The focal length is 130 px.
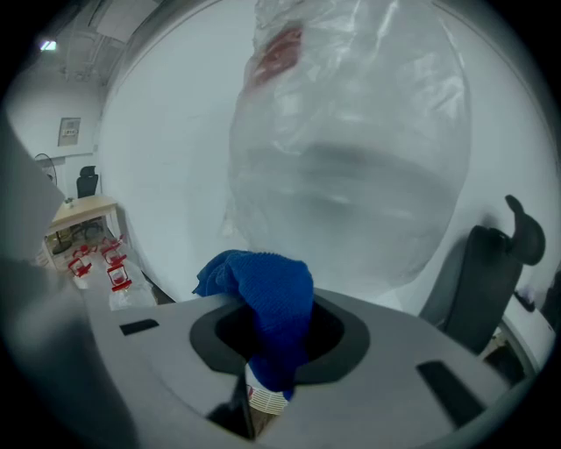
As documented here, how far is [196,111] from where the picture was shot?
0.302 m

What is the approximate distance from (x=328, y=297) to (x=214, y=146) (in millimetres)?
413

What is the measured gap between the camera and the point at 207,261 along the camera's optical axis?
1.426ft

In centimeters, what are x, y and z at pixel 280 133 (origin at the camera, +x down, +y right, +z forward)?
(-19.3, -0.2, 26.0)

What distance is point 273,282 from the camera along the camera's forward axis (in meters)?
0.071

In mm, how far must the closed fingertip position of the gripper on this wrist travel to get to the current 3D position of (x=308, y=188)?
193

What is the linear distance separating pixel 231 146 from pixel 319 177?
0.236 metres

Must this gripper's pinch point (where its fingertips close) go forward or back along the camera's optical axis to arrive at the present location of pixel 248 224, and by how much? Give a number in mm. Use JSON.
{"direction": "forward", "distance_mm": 230}

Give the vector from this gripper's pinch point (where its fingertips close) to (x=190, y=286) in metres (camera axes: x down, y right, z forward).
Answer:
(0.260, -0.434, 0.423)

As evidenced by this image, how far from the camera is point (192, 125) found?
0.319m

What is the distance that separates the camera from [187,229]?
42.7cm

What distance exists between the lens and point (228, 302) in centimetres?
7.1

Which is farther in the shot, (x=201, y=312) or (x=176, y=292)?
(x=176, y=292)

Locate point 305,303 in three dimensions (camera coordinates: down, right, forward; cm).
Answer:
(4.9, 1.4, 7.1)

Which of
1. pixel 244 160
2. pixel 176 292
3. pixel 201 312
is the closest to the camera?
pixel 201 312

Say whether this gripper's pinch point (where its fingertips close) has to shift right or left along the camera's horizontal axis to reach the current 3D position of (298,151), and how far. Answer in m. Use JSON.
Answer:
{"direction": "right", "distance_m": 0.041}

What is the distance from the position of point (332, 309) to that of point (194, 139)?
0.503 metres

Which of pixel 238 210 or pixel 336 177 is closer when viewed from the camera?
pixel 336 177

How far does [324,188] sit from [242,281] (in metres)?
0.219

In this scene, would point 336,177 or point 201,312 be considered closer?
point 201,312

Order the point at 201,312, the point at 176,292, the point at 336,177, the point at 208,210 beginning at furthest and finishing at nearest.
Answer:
the point at 176,292 > the point at 208,210 > the point at 336,177 > the point at 201,312

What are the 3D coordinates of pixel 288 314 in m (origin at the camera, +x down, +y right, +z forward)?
(0.052, 0.004, 0.065)

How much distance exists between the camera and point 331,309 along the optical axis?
2.63 inches

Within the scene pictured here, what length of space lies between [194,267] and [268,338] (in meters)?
0.556

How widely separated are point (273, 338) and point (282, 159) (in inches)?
11.46

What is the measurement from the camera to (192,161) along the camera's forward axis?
1.146ft

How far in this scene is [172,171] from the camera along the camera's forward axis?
38.8 cm
